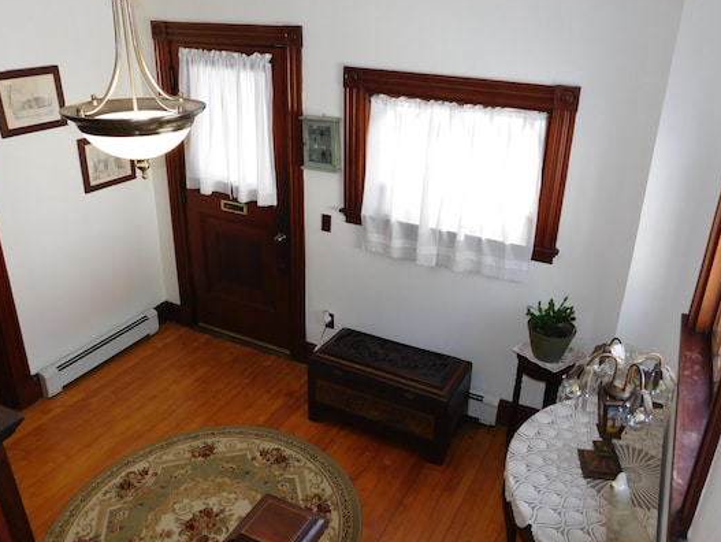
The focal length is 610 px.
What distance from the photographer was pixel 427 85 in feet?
10.3

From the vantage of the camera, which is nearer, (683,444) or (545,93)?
(683,444)

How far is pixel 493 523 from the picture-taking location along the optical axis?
120 inches

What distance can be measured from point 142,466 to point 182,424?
376 mm

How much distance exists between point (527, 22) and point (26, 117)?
2.73 meters

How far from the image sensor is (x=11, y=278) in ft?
11.8

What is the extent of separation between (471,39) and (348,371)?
1881 millimetres

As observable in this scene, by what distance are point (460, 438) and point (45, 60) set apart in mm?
3216

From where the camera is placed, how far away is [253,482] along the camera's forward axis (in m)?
3.28

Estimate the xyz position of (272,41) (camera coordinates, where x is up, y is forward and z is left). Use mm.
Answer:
(1303, 3503, 497)

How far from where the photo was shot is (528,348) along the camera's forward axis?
321 cm

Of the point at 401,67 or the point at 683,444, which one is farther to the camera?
the point at 401,67

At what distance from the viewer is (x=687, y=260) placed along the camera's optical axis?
106 inches

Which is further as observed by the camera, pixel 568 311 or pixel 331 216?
pixel 331 216

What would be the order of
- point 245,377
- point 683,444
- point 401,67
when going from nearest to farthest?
point 683,444 < point 401,67 < point 245,377

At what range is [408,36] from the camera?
314 centimetres

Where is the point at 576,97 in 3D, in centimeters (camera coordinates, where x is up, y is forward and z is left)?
(80, 282, -100)

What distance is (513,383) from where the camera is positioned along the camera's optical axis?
356 cm

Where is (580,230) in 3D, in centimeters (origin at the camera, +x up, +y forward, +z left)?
(20, 306, -111)

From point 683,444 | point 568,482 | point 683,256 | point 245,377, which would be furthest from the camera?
point 245,377

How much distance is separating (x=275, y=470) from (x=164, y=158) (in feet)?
7.31

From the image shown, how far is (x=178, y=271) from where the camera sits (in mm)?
4564

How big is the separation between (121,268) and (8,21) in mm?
1667
